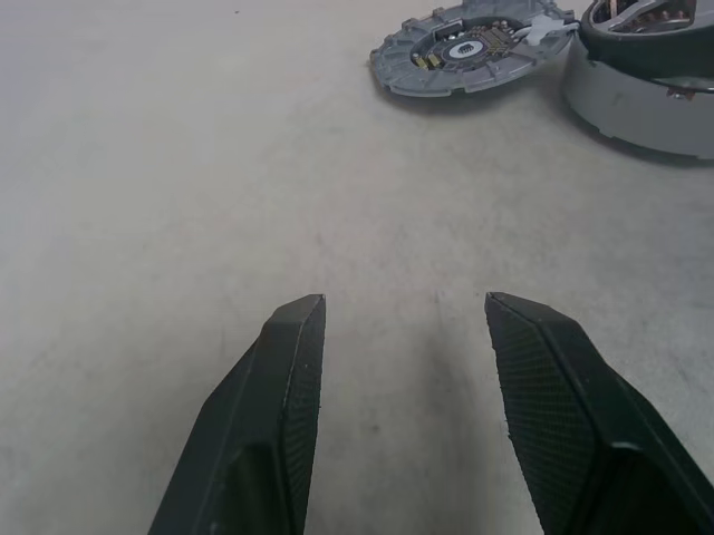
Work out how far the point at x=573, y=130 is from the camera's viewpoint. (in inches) 6.5 in.
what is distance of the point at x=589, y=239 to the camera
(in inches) 5.2 in.
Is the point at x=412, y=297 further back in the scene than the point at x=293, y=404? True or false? True.
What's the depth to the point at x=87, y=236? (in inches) 6.3 in.
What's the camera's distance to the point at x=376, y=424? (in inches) 4.2 in.
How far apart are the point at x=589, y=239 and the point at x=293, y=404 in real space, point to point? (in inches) 4.2 in.
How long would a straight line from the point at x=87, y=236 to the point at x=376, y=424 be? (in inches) 5.0 in.
